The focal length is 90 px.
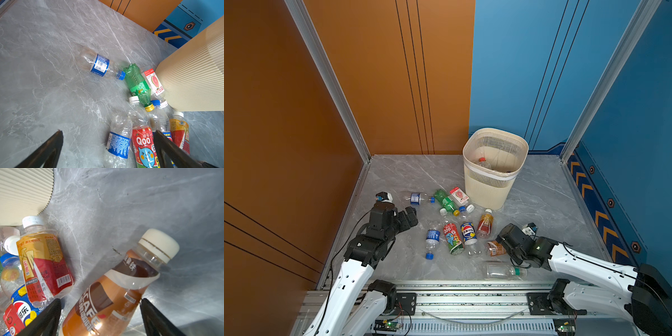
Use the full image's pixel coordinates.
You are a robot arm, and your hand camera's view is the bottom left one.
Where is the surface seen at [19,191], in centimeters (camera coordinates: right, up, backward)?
(-13.5, 8.2, -11.8)

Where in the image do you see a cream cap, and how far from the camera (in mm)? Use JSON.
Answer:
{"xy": [160, 244], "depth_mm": 88}

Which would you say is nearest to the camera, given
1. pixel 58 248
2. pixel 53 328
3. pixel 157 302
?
pixel 53 328

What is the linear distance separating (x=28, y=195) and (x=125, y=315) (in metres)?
0.202

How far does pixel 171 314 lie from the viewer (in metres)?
0.120

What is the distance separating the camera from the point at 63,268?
14.6cm

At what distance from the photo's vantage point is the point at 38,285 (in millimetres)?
116

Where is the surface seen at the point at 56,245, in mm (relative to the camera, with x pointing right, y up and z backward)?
(-94, 10, -148)

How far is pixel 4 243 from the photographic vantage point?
172mm

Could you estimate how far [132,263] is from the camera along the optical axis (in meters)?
0.090

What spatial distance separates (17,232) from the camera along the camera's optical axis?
20.5cm

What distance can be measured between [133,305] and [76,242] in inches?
4.75

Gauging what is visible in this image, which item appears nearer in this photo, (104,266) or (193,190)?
(193,190)

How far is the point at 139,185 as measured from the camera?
0.112 metres

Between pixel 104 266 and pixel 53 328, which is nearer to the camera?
pixel 53 328

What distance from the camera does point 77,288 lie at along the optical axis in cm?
16.8

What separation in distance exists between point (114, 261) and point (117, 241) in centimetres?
2.7

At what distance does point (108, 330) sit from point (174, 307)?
3.29 inches
